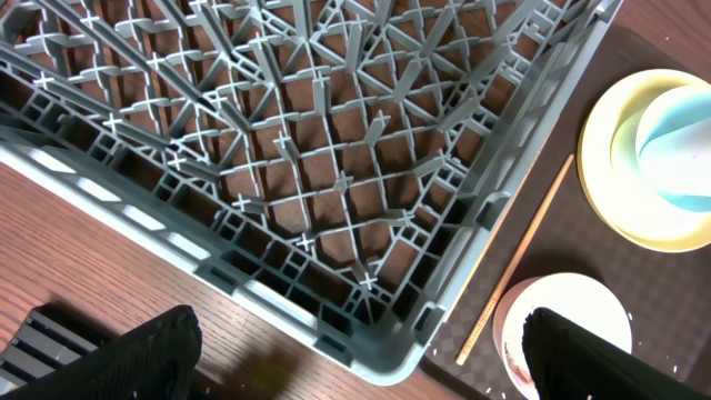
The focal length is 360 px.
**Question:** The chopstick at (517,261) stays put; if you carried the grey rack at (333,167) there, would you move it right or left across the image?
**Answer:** right

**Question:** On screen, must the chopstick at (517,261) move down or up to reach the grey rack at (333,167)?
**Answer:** up

